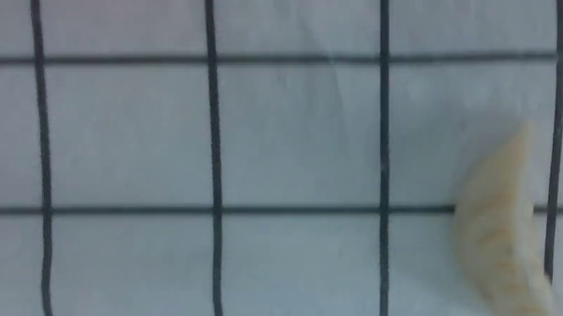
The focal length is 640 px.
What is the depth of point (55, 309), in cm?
18.2
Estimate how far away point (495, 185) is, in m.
0.179
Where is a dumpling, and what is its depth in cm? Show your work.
Location: (495, 234)
Opposite edges: (455, 251), (537, 232)
Size in the image = √((537 − 455)² + (251 − 232)²) = 84 px
Real size ≈ 2.4 cm
Distance from the camera = focal length × real size / size in the image = 640 × 2.4 / 84 = 18.3 cm
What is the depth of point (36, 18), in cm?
17.3
